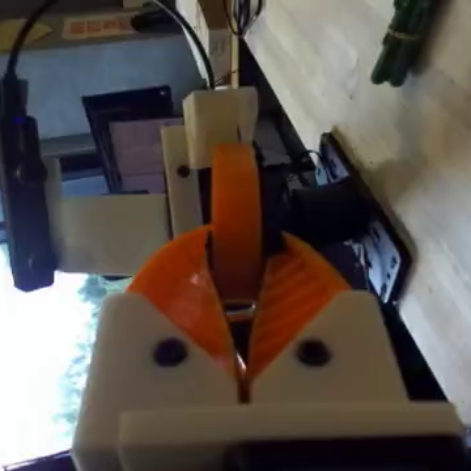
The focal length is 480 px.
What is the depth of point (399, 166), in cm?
40.4
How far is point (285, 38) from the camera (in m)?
0.65
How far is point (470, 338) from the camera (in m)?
0.34
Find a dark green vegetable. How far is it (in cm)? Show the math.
Pixel: (403, 38)
Edges: (384, 35), (423, 47)
Size in the image = sqrt((423 - 384)**2 + (47 - 35)**2) = 41 px
Physical size ~ 3.0 cm
Depth = focal length * physical size / size in the image = 480 * 3.0 / 41 = 35.1 cm
